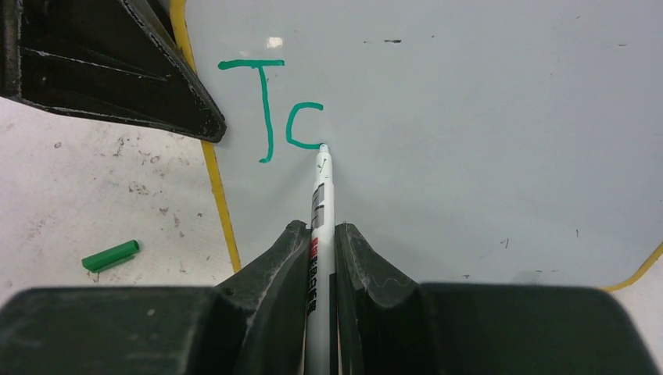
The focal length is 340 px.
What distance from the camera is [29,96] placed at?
0.132m

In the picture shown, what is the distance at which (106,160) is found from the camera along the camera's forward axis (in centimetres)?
32.4

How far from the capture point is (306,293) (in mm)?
107

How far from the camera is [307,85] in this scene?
161 millimetres

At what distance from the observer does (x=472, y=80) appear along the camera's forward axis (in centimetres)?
16.0

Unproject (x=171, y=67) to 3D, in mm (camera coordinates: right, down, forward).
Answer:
(-68, -52, 146)

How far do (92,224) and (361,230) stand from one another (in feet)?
0.795

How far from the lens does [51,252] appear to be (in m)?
0.285

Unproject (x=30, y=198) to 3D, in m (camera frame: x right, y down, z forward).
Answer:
(-0.273, 0.010, 0.306)

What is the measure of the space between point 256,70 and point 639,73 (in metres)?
0.180

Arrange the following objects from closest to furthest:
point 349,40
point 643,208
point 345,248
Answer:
point 345,248, point 349,40, point 643,208

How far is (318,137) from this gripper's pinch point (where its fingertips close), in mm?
53

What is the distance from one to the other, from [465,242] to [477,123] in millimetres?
90

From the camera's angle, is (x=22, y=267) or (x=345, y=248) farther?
(x=22, y=267)

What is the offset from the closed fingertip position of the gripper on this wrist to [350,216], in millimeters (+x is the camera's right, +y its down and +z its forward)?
(16, 0, 62)

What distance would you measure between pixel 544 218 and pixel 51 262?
0.379 m

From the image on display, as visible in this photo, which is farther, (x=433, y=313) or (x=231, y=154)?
(x=231, y=154)

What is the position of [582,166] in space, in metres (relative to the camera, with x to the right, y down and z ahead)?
(0.143, -0.011, 0.190)

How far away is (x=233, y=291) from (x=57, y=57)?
127 millimetres

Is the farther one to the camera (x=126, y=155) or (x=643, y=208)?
(x=126, y=155)

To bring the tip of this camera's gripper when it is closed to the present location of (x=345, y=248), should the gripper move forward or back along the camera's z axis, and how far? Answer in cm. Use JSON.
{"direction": "back", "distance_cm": 4.3}

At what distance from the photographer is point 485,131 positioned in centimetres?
17.6

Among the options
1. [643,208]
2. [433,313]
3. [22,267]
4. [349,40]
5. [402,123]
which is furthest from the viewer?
[22,267]

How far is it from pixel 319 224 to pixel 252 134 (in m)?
0.070

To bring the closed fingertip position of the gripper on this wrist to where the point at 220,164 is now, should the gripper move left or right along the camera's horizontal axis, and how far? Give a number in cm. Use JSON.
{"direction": "left", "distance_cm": 5.7}

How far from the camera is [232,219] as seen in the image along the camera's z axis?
0.693ft

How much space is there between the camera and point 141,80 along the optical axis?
0.482ft
